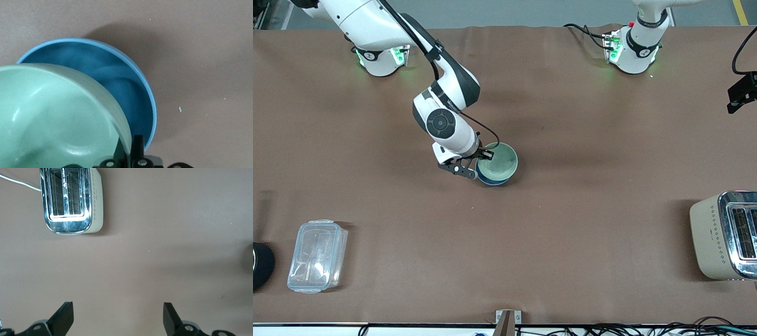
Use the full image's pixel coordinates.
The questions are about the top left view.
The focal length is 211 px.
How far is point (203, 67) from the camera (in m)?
0.210
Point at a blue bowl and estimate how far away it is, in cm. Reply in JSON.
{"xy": [112, 76], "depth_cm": 20.5}
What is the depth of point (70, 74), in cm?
13.8
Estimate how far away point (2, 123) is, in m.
0.159
